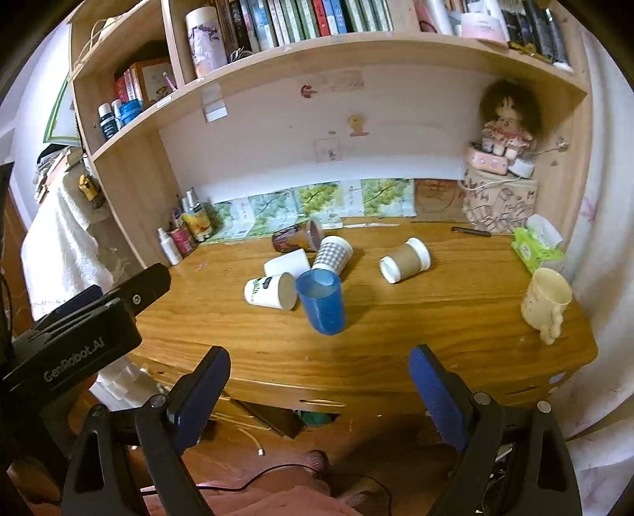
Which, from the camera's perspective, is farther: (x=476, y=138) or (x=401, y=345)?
(x=476, y=138)

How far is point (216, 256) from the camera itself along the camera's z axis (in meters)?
0.692

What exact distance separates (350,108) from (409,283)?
0.473m

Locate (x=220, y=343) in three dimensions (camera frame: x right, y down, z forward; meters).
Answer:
(-0.196, 0.122, 0.439)

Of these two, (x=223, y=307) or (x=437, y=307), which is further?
(x=223, y=307)

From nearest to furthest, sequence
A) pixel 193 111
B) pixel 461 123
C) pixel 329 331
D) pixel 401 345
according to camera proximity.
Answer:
pixel 401 345, pixel 329 331, pixel 461 123, pixel 193 111

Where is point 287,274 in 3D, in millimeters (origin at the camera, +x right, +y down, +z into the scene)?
(-64, -12, 462)

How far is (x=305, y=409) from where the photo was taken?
0.455m

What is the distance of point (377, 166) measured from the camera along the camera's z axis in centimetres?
62.6

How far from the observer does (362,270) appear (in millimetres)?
524

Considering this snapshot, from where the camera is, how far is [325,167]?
65.2 cm

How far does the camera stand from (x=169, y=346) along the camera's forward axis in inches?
17.79

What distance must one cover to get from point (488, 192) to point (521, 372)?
16.68 inches

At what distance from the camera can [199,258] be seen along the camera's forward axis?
0.705 metres

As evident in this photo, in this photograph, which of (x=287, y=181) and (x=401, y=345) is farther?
(x=287, y=181)

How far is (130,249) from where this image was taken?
60.5 centimetres

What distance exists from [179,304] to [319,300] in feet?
1.377

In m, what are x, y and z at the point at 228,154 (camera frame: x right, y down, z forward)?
(-0.290, -0.395, 0.654)

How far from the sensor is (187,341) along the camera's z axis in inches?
17.96

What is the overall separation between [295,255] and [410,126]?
462 mm

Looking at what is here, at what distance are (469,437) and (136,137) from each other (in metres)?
0.864

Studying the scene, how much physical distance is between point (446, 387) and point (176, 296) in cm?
66.8

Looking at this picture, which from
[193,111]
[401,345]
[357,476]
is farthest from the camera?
[357,476]
